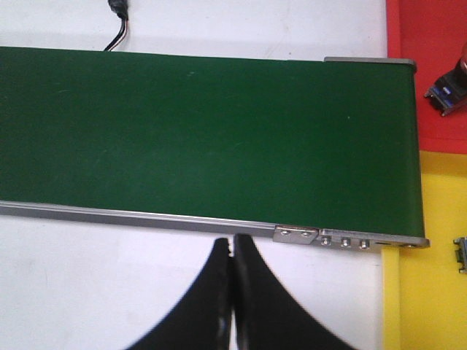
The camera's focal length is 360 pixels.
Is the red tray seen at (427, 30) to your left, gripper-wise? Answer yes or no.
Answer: no
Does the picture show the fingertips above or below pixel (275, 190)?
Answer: below
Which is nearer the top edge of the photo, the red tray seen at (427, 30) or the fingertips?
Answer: the red tray seen at (427, 30)
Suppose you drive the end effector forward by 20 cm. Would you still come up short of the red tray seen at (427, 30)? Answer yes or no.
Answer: yes
